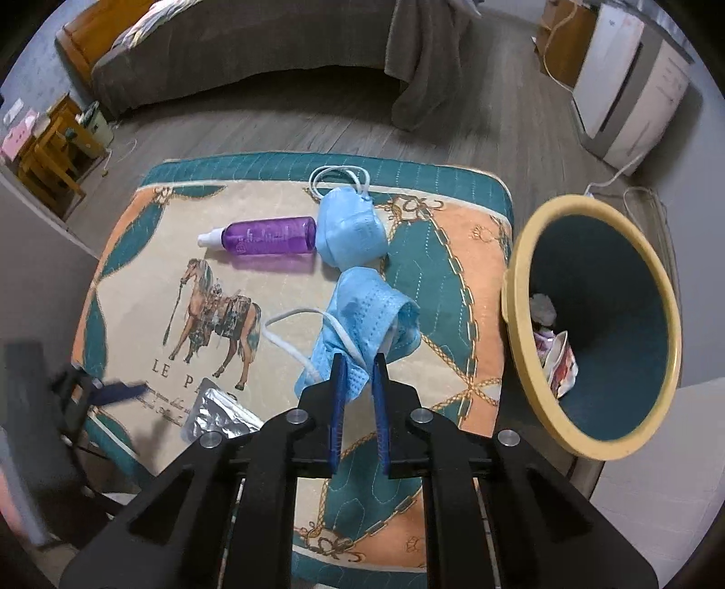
Find the difference in distance from the camera, the surface at (x=421, y=92) versus the purple bottle at (x=268, y=236). Answer: ~31.2 cm
Find the difference in distance from the camera, the tabletop at (x=458, y=267) versus the crumpled mask at (x=363, y=313). Answer: ~9.8 cm
Find the difference in distance from the camera, the surface at (x=562, y=459) versus the surface at (x=230, y=266). Answer: ~8.5 cm
Check: the surface at (x=441, y=102) nearer than 100 cm to camera? Return a boolean. Answer: true
What depth would a depth sensor at the camera report for the bin at (x=594, y=326)? Answer: ~30.5 cm
Say which is more distant from the camera: the surface at (x=409, y=451) or the surface at (x=541, y=271). Answer: the surface at (x=541, y=271)
